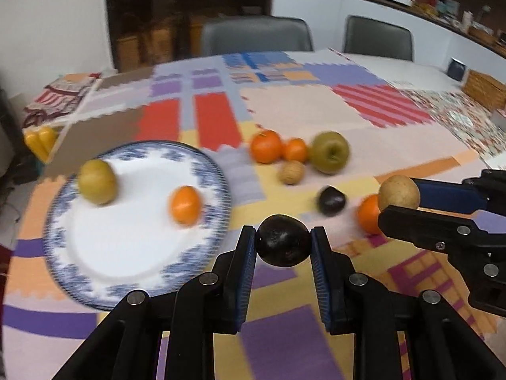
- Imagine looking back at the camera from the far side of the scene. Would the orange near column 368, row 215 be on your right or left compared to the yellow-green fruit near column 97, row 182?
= left
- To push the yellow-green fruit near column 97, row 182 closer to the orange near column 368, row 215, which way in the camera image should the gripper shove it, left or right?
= right
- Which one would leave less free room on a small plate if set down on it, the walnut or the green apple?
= the green apple
